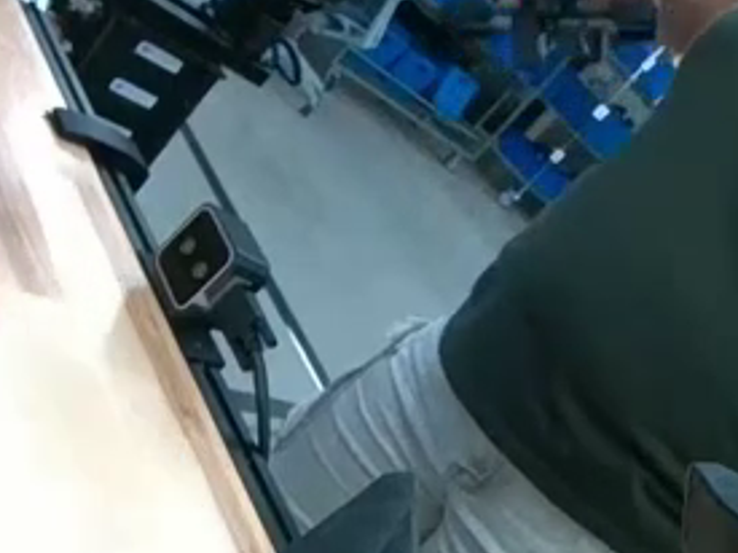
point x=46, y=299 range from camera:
37.4 centimetres.
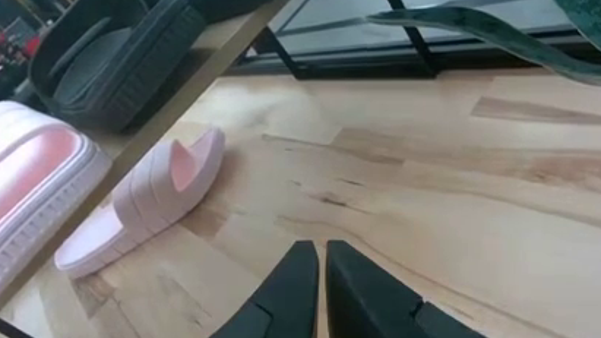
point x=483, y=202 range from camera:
29.2 centimetres.
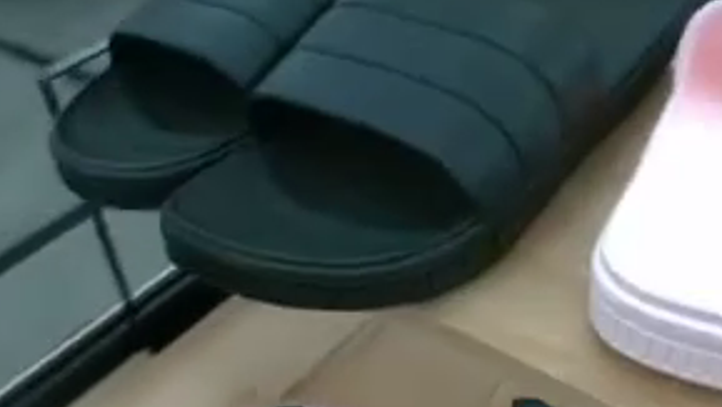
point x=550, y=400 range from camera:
24.6 centimetres.
